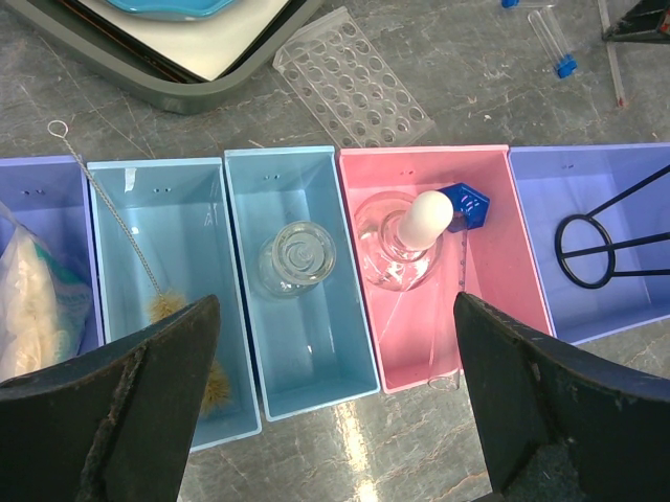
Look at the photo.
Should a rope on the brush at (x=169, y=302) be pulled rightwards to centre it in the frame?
Yes
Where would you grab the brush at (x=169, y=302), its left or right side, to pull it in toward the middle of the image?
Right
